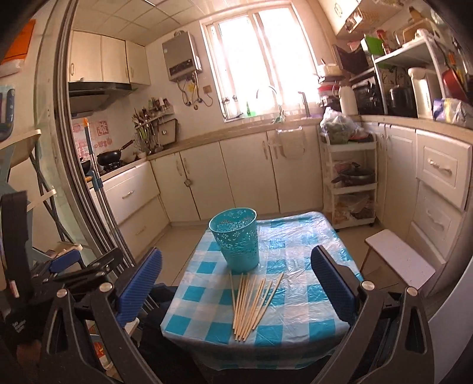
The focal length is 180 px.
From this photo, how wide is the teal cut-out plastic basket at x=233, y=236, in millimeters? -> 111 mm
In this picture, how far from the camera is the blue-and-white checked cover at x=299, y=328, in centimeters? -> 28.8 cm
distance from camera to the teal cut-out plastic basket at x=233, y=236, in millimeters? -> 446 mm
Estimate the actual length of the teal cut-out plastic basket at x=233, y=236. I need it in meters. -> 0.194 m
